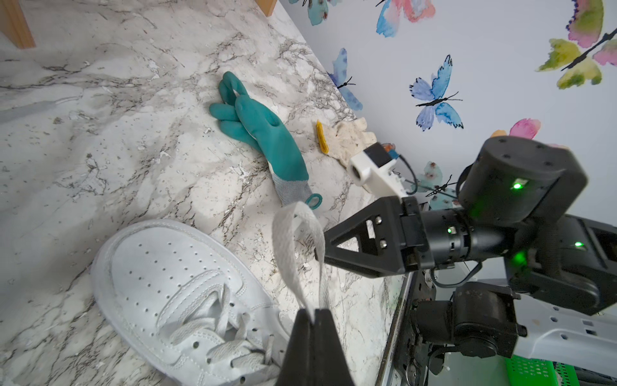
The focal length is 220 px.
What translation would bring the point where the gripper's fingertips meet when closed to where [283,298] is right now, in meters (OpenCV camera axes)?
(-0.034, 0.068, 0.174)

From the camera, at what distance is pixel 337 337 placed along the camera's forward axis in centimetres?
7.7

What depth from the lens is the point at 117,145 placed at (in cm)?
21.5

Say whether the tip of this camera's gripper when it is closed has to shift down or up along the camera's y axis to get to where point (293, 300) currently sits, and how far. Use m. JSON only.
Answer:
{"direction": "down", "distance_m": 0.073}

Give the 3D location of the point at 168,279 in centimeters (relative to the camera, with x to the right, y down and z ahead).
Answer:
(-10.5, 5.7, 15.8)

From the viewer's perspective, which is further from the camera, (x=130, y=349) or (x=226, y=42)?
(x=226, y=42)

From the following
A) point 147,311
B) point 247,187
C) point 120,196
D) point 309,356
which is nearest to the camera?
point 309,356

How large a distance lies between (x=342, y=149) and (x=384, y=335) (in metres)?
0.31

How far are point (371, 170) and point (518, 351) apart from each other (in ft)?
0.95

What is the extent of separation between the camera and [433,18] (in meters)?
0.42

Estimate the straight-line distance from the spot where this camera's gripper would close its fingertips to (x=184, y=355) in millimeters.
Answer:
107

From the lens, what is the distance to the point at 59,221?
17.5 cm

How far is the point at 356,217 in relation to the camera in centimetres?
19.5

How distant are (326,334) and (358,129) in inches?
18.74

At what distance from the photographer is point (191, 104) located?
10.84 inches

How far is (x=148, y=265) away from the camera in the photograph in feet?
0.52

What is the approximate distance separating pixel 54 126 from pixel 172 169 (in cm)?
9.2

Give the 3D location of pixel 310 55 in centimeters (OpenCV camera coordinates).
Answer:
(-0.1, -29.6, 48.5)

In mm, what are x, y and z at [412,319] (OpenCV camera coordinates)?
(178, 202, 382)

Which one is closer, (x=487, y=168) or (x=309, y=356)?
(x=309, y=356)

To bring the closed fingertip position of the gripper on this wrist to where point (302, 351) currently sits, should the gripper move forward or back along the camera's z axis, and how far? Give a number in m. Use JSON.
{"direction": "back", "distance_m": 0.026}

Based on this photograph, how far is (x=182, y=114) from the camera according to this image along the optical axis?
0.867 feet

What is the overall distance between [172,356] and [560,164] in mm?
278

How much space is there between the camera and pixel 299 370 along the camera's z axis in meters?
0.06

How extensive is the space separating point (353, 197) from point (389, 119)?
26.1 cm

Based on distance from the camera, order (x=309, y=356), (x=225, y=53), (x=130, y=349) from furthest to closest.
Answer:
(x=225, y=53) > (x=130, y=349) > (x=309, y=356)

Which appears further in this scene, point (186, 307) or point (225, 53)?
point (225, 53)
